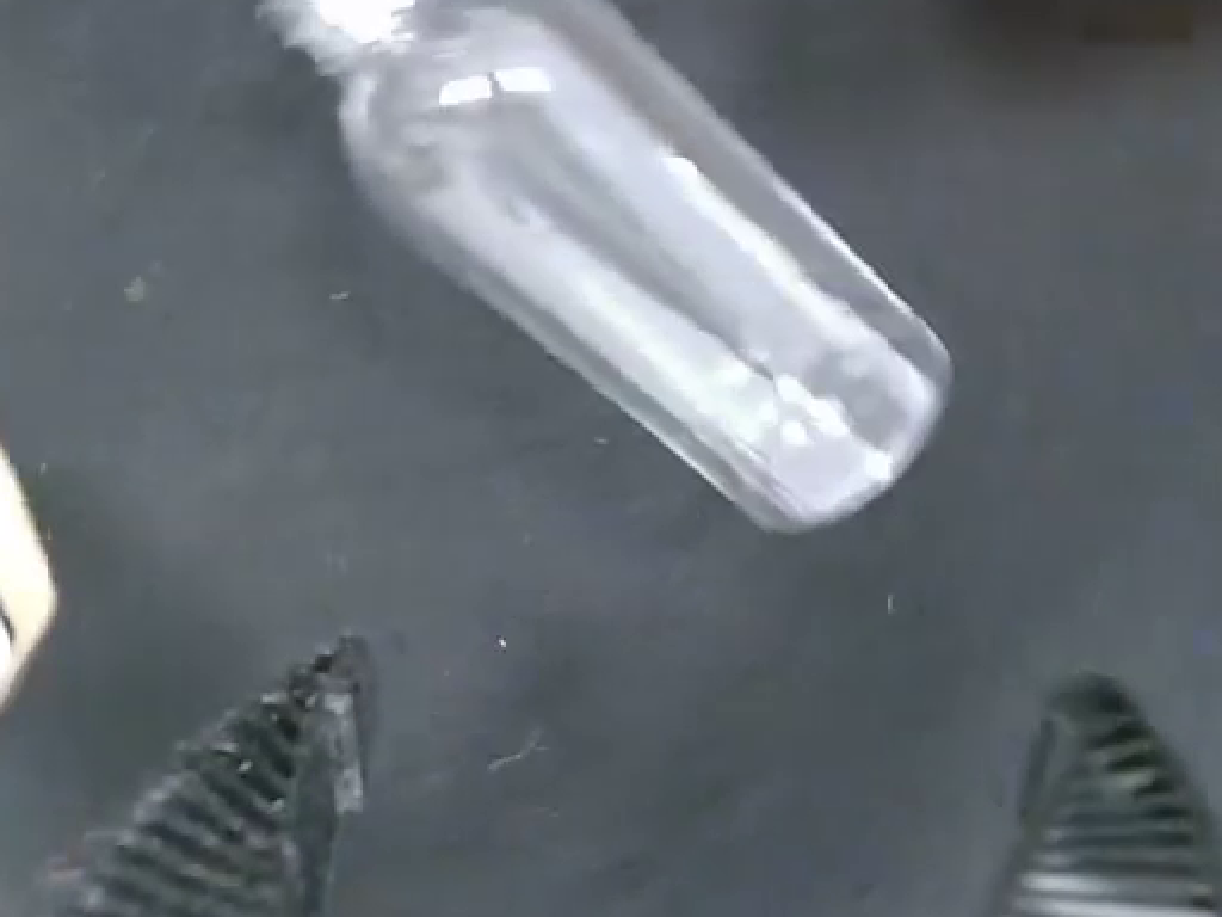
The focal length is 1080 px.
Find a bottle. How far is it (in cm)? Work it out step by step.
Position in the image: (550, 163)
Opposite edges: (501, 309), (705, 105)
Size in the image = sqrt((705 - 501)^2 + (309 - 105)^2) = 288 px
Actual size: about 4.8 cm
Distance from the camera = focal length * actual size / size in the image = 1080 * 4.8 / 288 = 18.0 cm
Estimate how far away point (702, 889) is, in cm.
26.0
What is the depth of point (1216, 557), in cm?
23.3
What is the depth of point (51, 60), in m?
0.17
